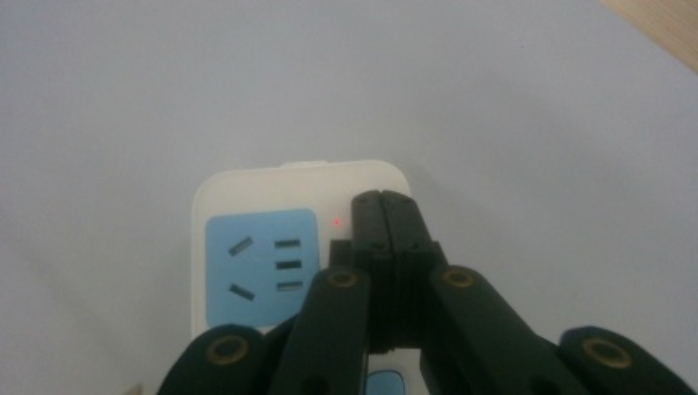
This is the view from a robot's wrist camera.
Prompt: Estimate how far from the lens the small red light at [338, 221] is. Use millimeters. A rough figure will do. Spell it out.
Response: One hundred sixteen millimetres.

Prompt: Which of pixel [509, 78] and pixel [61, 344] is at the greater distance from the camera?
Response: Pixel [509, 78].

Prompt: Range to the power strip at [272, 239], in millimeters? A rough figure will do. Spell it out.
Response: One hundred thirteen millimetres.

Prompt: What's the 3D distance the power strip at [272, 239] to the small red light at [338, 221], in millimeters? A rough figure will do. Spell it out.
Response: Twenty-two millimetres.

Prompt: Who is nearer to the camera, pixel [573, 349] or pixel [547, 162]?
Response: Pixel [573, 349].

